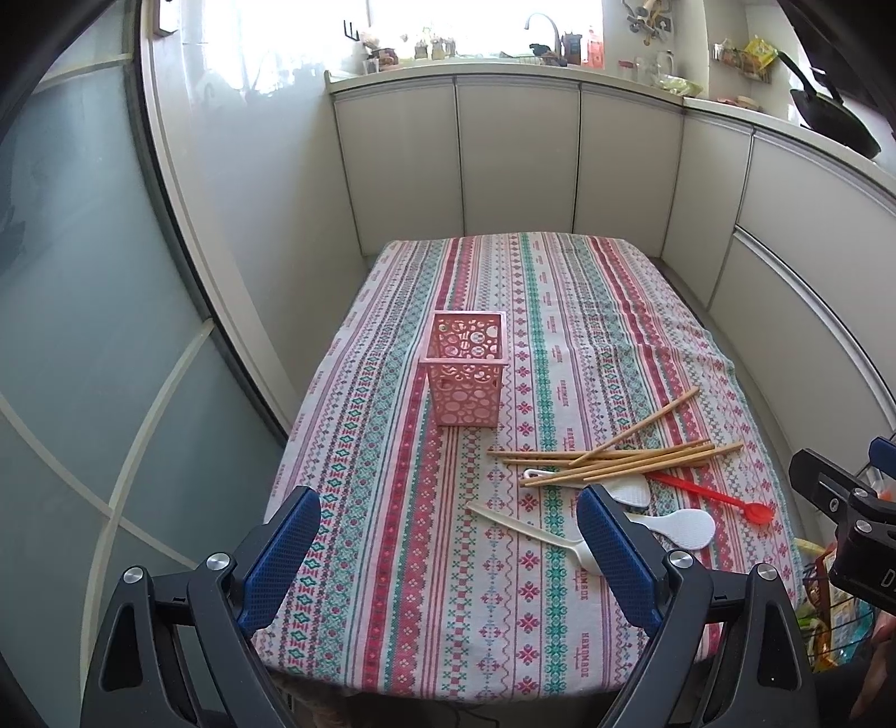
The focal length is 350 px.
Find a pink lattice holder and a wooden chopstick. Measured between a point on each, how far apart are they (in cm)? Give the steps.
Pink lattice holder: at (474, 385), depth ≈ 32.2 cm
Wooden chopstick: at (676, 402), depth ≈ 36.6 cm
Difference across the image ≈ 26.2 cm
Depth difference = 36.6 - 32.2 = 4.4 cm
Straight-line distance = √(difference across the image² + depth difference²) = √(26.2² + 4.4²) = 26.6 cm
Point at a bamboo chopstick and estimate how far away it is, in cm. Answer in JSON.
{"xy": [701, 446], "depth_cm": 32.6}
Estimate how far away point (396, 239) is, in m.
1.198
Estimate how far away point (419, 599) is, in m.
0.254
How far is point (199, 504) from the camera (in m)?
0.329
